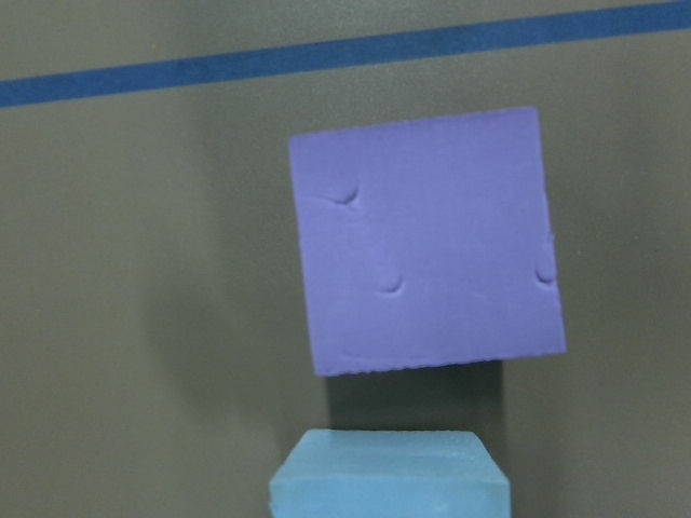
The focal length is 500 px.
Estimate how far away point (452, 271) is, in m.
0.12
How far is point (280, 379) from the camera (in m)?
0.18
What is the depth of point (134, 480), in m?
0.19
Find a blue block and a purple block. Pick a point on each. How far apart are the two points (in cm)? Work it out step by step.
Blue block: at (339, 474), depth ≈ 13.0 cm
Purple block: at (430, 269), depth ≈ 12.0 cm
Offset in the image plane ≈ 5.8 cm
Depth offset = 13.0 - 12.0 = 1.0 cm
Total distance = sqrt(offset in the image plane^2 + depth offset^2) = sqrt(5.8^2 + 1.0^2) = 5.9 cm
